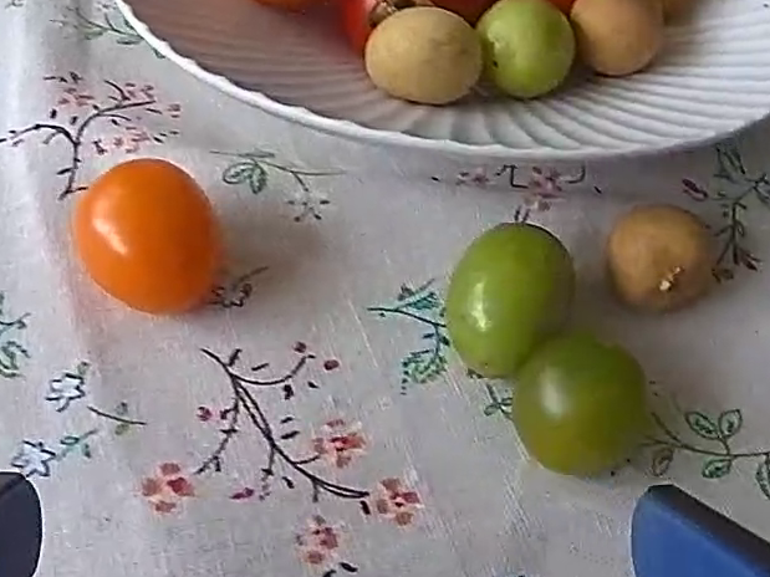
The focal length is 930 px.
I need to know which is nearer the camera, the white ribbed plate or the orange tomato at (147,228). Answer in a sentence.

The white ribbed plate and the orange tomato at (147,228) differ in depth, and the closer of them is the orange tomato.

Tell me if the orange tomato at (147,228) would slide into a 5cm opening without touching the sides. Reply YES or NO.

YES

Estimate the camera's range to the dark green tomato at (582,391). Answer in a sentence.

The dark green tomato at (582,391) sits 17cm from the camera.

